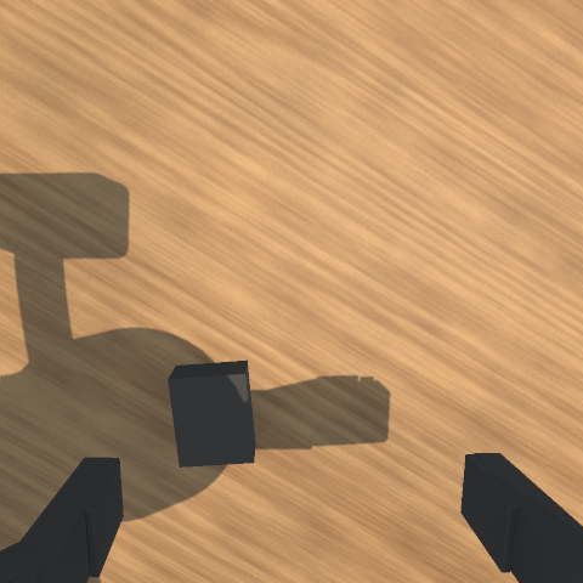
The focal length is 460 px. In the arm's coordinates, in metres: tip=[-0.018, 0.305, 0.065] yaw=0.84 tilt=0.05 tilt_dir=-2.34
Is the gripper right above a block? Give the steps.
Block: at (213, 413)
Where the gripper would land: (284, 376)
Offset right in the image: about -0.027 m
Offset up in the image: about -0.009 m
Image right, in the arm's axes = (cos(yaw), sin(yaw)) = (cos(0.84), sin(0.84)) = (0.667, 0.745)
Image up, in the arm's axes = (-sin(yaw), cos(yaw)) = (-0.745, 0.667)
Move = offset right * image right + offset up * image up = -0.027 * (0.667, 0.745) + (-0.009) * (-0.745, 0.667) = (-0.011, -0.026) m
New position = tip + move = (-0.018, 0.305) + (-0.011, -0.026) = (-0.029, 0.279) m
Length of the move = sqrt((-0.011)^2 + (-0.026)^2) = 0.028 m
Lined up (within 0.02 m)? 0.028 >= 0.02, so no
